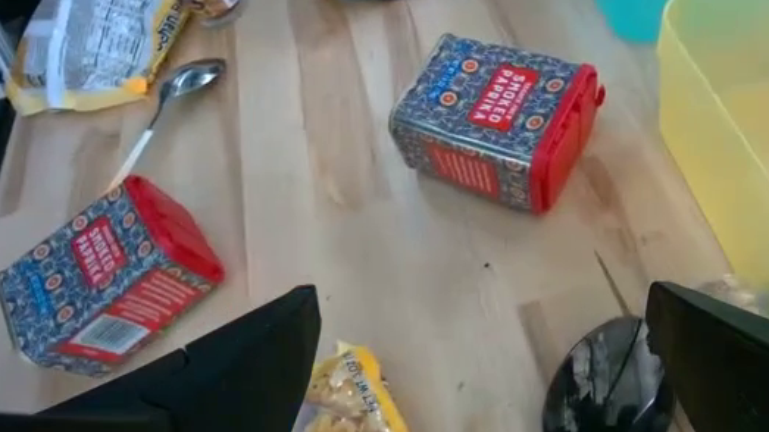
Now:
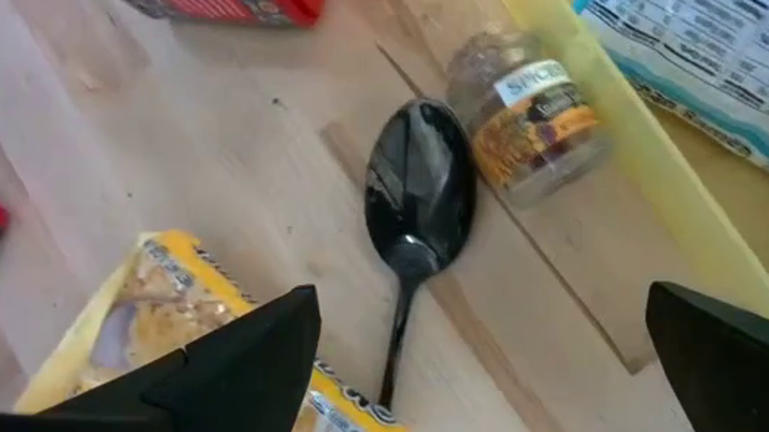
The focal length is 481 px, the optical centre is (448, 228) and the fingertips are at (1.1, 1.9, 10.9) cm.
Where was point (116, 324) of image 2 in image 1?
[299, 421]
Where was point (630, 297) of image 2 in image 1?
out of view
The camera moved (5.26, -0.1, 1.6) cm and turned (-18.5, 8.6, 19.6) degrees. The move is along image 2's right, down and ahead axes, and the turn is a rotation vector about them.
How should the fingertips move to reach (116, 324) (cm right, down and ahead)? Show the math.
In image 1: (299, 421)
Lens distortion: small
With the camera's turn undone = (299, 421) rotated by (18.5, -8.6, -19.6) degrees = (280, 312)
Parallax in x = 280 - 116 = 164 px
Pixels from centre = 280 - 448 = -168 px
Depth = (focal length × move right - pixels from centre × move ahead) / parallax = (481 × 5.26 - (-168) × 1.6) / 164 = (2530.06 - (-268.8)) / 164 = 2798.86 / 164 = 17.1 cm
Right of the camera ≈ -12.0 cm
Down from the camera ≈ 3.4 cm
Offset = (right, down, depth) - fingertips = (-12.0, 3.4, 17.1) - (1.1, 1.9, 10.9) = (-13.1, 1.5, 6.2) cm
Between the fingers? no
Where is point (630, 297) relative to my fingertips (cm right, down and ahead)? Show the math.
In image 1: out of view, so can't triangulate
Depth by eye ≈ 18.1 cm
Right of the camera = (x - centre x) × depth / focal length = (630 - 448) × 18.1 / 481 = 6.8 cm
Down from the camera = (y - centre y) × depth / focal length = (297 - 228) × 18.1 / 481 = 2.6 cm
Offset = (right, down, depth) - fingertips = (6.8, 2.6, 18.1) - (1.1, 1.9, 10.9) = (5.7, 0.7, 7.2) cm
Between the fingers? no
